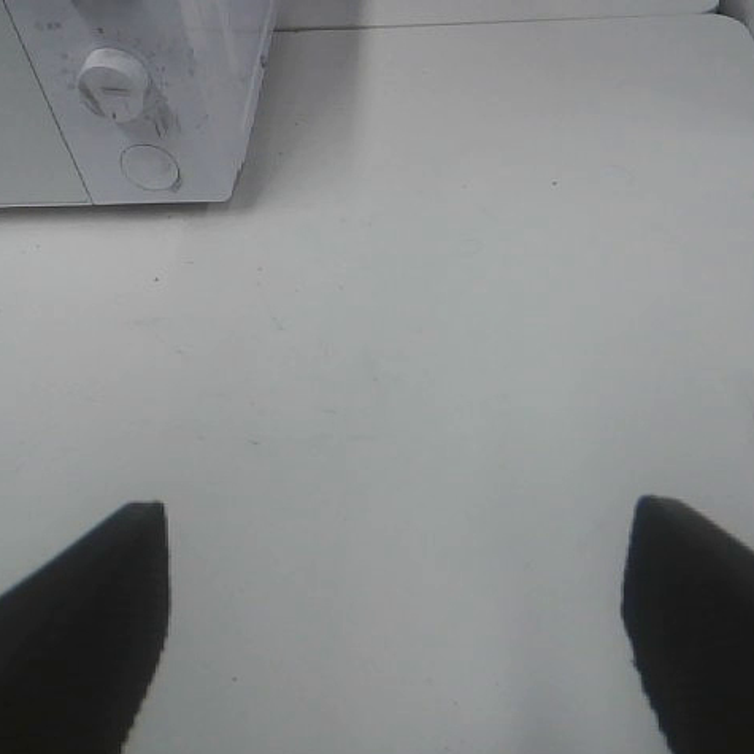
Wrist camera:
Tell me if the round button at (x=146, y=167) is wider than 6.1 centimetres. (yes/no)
No

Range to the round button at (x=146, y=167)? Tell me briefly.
From where the picture was taken, the round button at (x=146, y=167) is about 0.501 metres away.

